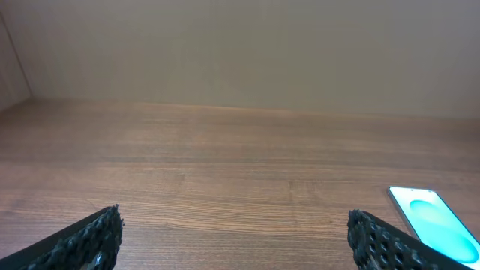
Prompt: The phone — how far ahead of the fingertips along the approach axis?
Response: 15.5 centimeters

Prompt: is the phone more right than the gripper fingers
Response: yes

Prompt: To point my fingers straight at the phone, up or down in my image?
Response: down

